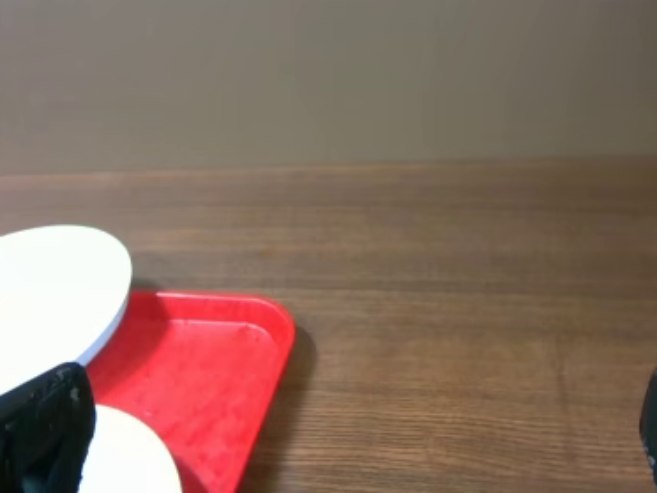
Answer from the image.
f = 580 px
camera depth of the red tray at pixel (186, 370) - 14 in
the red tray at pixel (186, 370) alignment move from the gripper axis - Left 4 in / down 7 in
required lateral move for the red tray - Left
